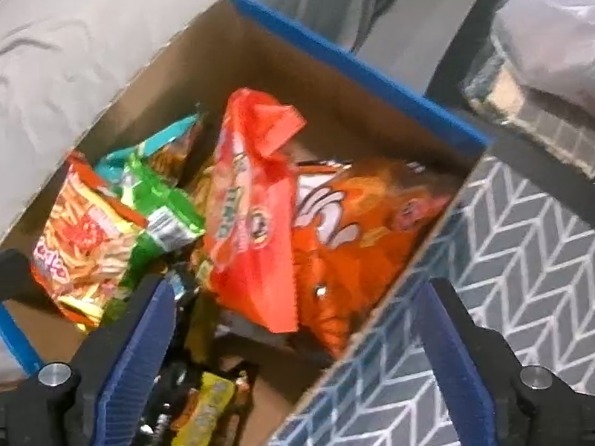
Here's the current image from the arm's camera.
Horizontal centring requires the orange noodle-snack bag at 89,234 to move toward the right.
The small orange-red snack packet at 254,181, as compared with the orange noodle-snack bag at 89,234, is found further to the right in the image.
